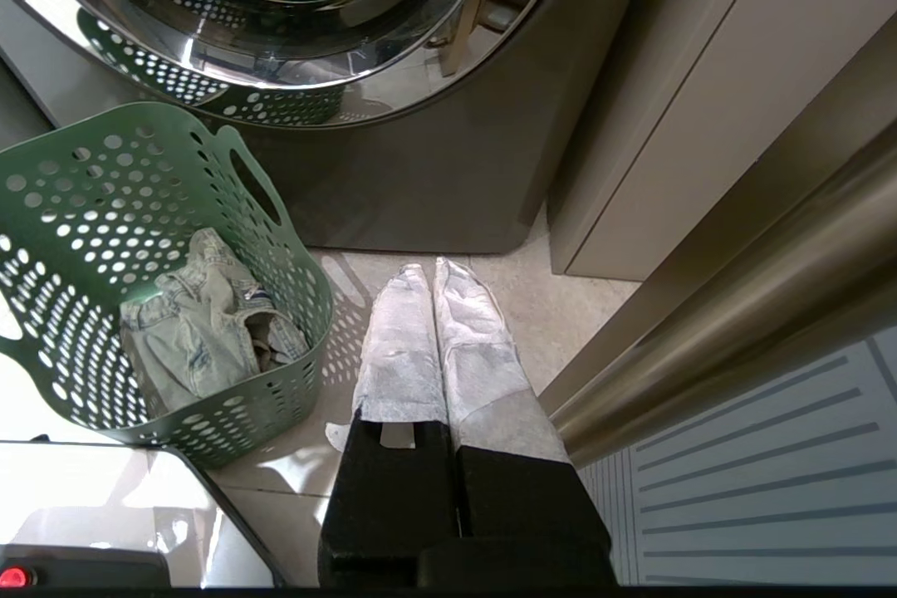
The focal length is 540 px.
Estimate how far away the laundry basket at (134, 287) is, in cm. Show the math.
Real size: about 44.2 cm
Edges: (44, 135), (236, 458)
Size in pixels = sqrt((236 - 44)^2 + (458 - 135)^2) = 376 px
Distance = focal length * real size / size in pixels = 540 * 44.2 / 376 = 63.5 cm
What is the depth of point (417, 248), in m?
0.86
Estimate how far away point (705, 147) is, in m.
0.59
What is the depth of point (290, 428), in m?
0.72
